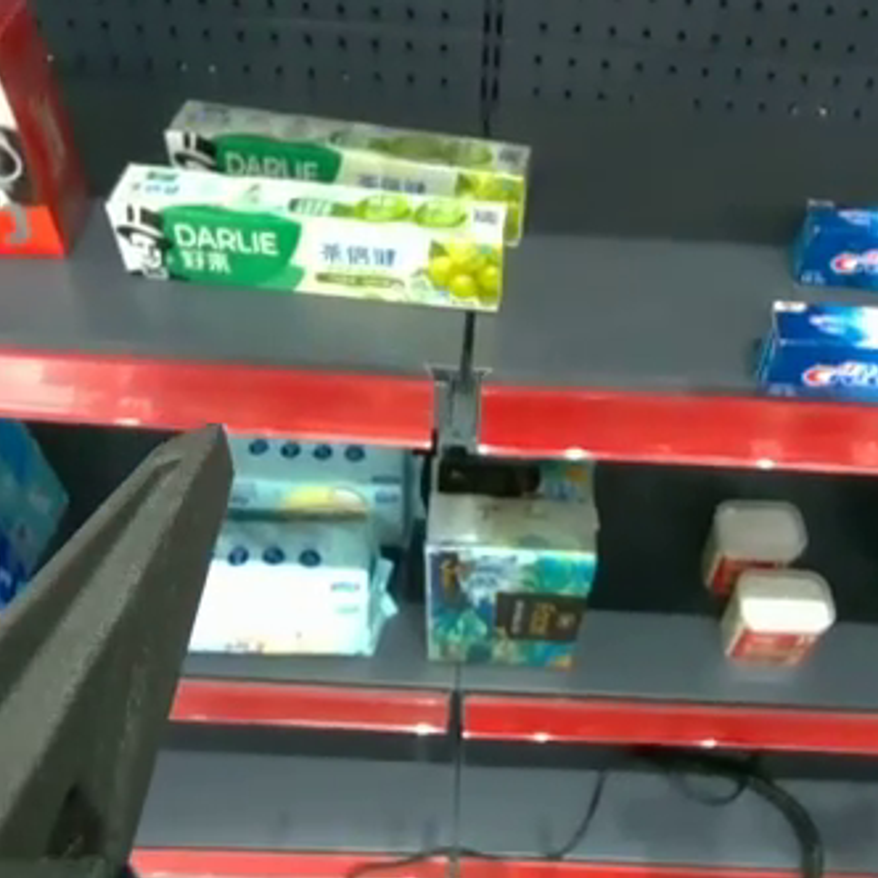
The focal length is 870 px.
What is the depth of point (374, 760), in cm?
112.0
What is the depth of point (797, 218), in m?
0.586
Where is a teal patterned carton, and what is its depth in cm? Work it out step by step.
Pixel: (511, 532)
Endpoints: (427, 565), (593, 565)
Size in the image = 593 − 427 = 166 px
Actual size ≈ 12.8 cm
Distance from the camera = focal length × actual size ÷ size in the image = 870 × 12.8 ÷ 166 = 67.1 cm
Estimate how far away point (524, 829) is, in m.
1.086
